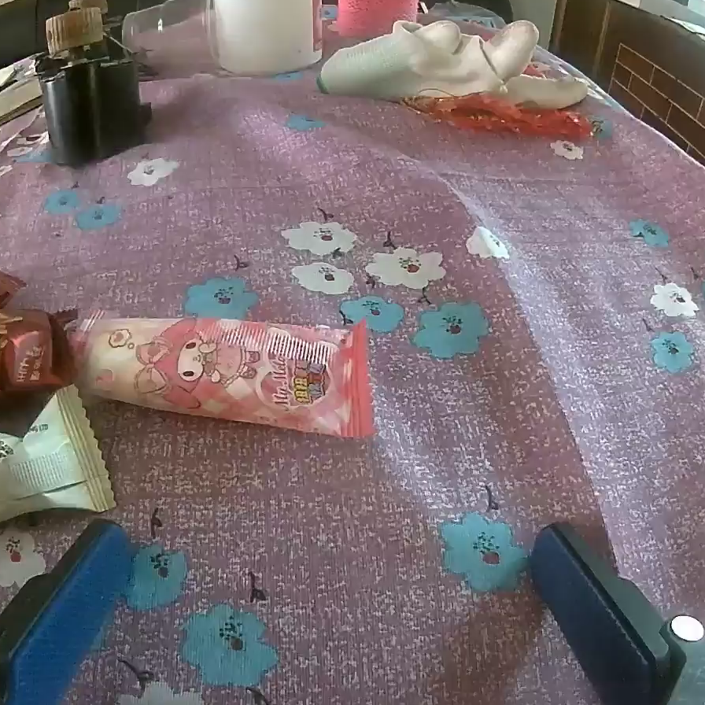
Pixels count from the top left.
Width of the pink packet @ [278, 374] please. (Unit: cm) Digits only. 2.8
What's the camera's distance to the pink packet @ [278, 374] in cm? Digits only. 12.6
